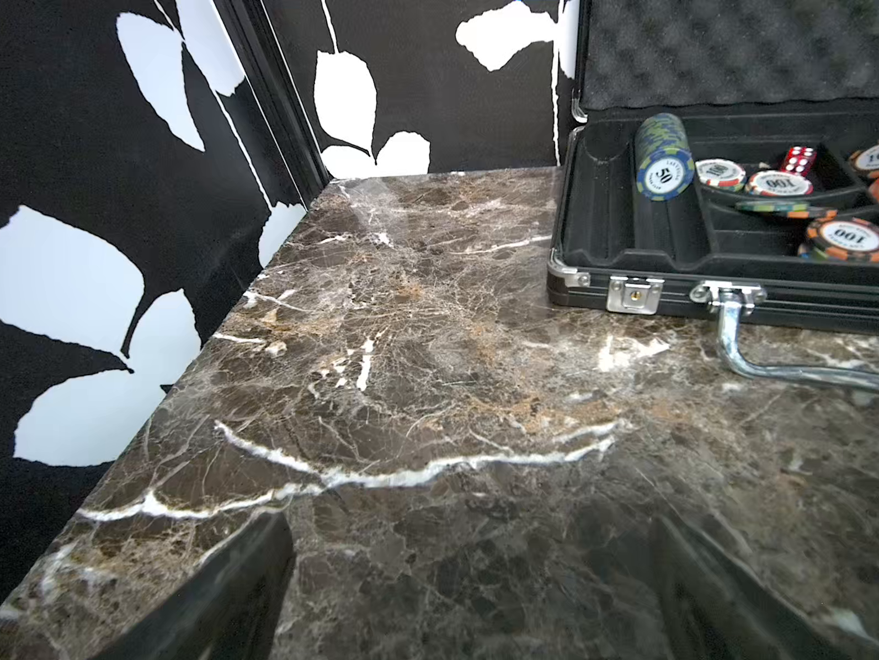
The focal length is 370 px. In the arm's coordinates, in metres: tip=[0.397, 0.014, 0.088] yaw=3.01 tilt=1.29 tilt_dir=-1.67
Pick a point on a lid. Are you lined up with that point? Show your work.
Lid: pixel (662, 51)
Where the gripper would land if lowered straight down: (491, 606)
Gap right in the image ≈ 0.168 m
Gap up in the image ≈ 0.337 m
Image right, in the arm's axes = (cos(yaw), sin(yaw)) = (cos(3.01), sin(3.01)) = (-0.991, 0.131)
Image up, in the arm's axes = (-sin(yaw), cos(yaw)) = (-0.131, -0.991)
Move = gap right * image right + gap up * image up = 0.168 * (-0.991, 0.131) + 0.337 * (-0.131, -0.991) = (-0.211, -0.312) m
New position = tip + move = (0.397, 0.014) + (-0.211, -0.312) = (0.186, -0.298) m
Distance to move = sqrt((-0.211)^2 + (-0.312)^2) = 0.377 m
Lined up (within 0.02 m)? 0.377 >= 0.02, so no
